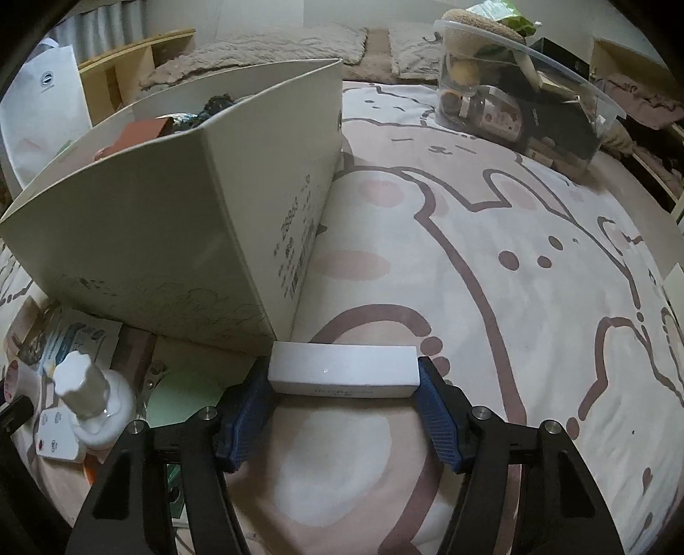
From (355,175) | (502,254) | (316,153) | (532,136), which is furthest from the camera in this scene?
(532,136)

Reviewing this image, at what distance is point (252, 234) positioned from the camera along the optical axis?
77 mm

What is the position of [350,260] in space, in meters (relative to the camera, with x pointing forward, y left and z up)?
(0.174, -0.004, 0.022)

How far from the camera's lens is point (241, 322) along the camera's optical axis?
0.340ft

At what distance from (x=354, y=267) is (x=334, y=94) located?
15.2 centimetres

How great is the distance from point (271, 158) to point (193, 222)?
37mm

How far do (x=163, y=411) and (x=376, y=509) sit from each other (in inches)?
4.32

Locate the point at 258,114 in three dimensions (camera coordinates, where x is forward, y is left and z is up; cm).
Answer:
(6.1, 2.5, 5.3)

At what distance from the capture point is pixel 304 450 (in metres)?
0.102

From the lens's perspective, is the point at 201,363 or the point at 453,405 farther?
the point at 201,363

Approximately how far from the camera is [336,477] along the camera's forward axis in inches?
3.71

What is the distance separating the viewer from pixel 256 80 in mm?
209

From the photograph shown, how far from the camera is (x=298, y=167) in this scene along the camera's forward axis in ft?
0.375

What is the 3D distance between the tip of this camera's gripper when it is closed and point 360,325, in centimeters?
2.5

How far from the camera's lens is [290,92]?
0.080 meters

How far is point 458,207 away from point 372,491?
0.754ft

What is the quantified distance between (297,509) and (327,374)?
64 millimetres

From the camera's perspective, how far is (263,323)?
10.4cm

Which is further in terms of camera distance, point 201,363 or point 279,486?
point 201,363

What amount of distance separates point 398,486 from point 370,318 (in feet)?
0.297

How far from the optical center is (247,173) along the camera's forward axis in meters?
0.065

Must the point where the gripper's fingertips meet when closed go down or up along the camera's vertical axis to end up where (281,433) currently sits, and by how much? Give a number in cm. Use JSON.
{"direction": "down", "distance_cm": 2.8}

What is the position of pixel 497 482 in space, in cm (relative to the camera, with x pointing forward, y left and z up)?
(4.4, -3.8, -4.7)

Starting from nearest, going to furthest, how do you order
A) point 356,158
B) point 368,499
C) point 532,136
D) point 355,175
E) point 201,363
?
point 368,499 < point 201,363 < point 355,175 < point 356,158 < point 532,136

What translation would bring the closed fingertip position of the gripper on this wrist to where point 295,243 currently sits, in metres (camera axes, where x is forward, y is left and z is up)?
(0.000, 0.026, 0.062)

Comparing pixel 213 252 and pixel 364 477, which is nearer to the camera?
pixel 213 252

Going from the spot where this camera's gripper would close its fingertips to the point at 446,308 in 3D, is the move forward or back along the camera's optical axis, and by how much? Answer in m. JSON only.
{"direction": "forward", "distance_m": 0.023}
